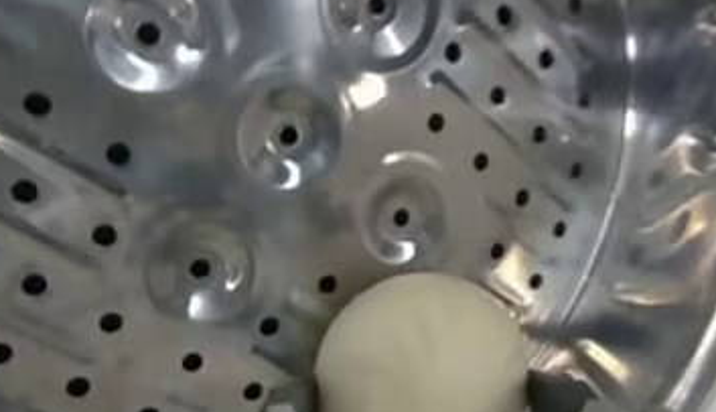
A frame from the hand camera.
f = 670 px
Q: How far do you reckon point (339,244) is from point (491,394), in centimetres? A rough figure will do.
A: approximately 7 centimetres
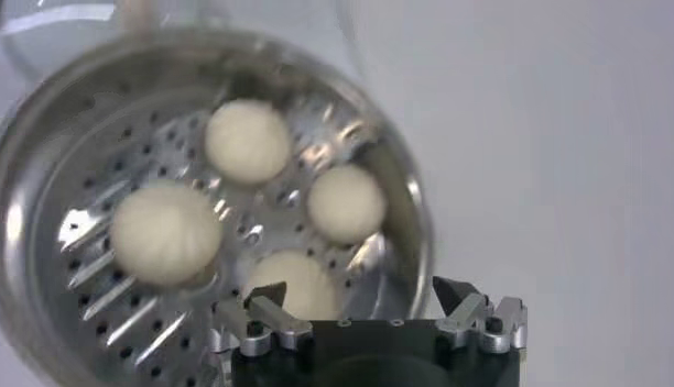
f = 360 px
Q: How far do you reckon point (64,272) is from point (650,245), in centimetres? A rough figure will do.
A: approximately 47 centimetres
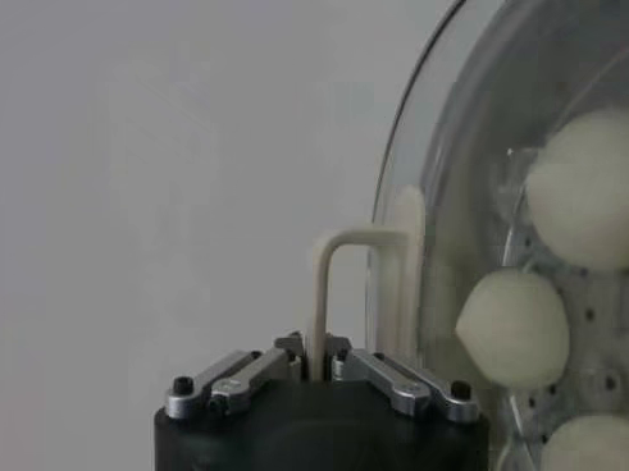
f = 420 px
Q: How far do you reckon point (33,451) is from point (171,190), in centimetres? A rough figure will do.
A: approximately 31 centimetres
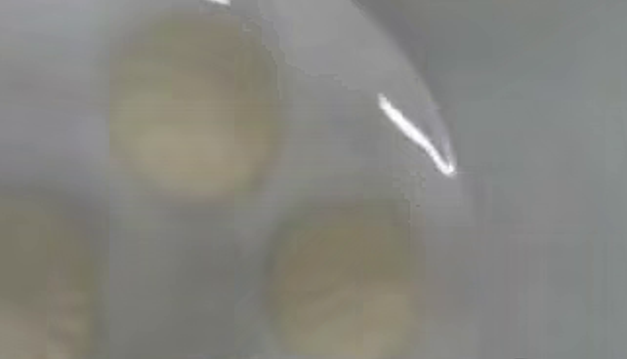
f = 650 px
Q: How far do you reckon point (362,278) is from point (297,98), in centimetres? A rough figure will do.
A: approximately 10 centimetres
